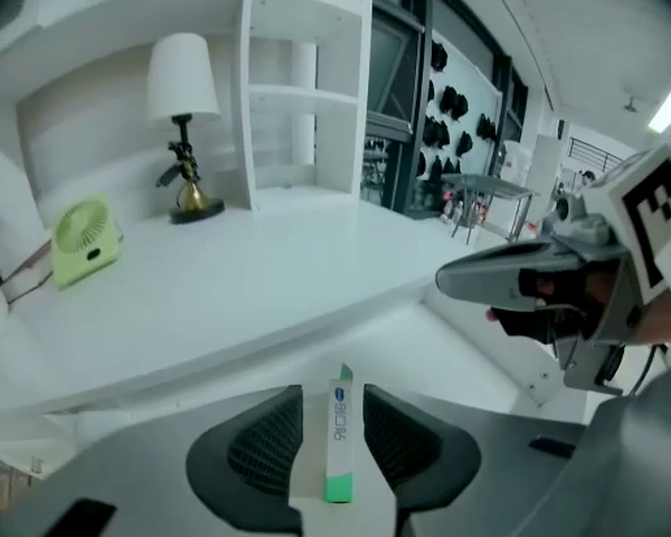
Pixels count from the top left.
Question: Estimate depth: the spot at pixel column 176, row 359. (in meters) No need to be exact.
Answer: 0.12 meters

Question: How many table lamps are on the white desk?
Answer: There is one table lamp on the desk.

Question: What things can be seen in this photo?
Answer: A lamp, a green fan, a white desk, shelves, a slim box, black gripper jaws and another hand-held gripper.

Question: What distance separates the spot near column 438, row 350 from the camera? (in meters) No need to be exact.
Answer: 0.28 meters

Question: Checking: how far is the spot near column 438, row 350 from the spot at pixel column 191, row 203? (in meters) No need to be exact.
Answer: 0.57 meters

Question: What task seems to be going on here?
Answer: A gripper seems to be picking up or moving a slim white and green box near a desk.

